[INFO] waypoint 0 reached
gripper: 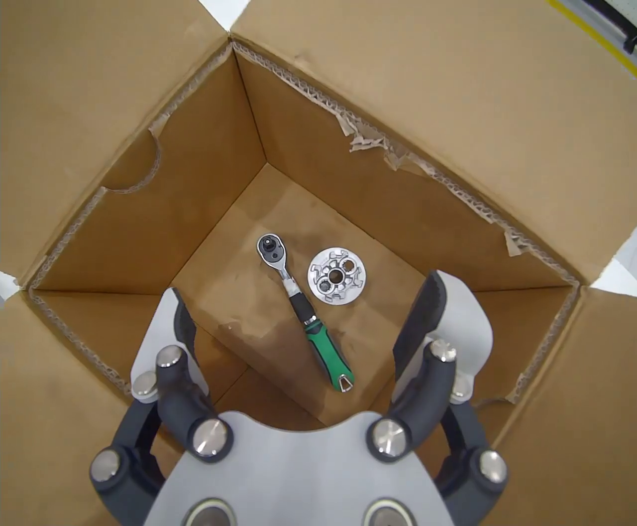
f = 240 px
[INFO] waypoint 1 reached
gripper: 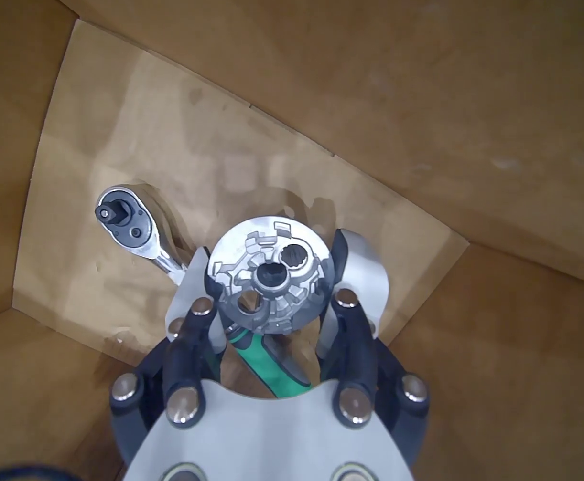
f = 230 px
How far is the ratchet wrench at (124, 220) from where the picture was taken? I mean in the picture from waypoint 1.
125 mm.

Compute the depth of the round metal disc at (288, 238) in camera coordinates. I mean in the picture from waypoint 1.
Around 99 mm.

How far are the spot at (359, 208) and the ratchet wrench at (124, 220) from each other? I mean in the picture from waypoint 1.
About 144 mm apart.

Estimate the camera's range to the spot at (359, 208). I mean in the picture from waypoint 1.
The camera is 154 mm from the spot at (359, 208).

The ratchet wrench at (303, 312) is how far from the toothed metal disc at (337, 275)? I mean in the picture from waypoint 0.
Estimated: 64 mm.

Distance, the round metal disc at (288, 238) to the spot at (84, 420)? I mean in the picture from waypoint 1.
184 mm or so.

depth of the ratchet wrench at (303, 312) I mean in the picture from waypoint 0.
Estimated at 273 mm.

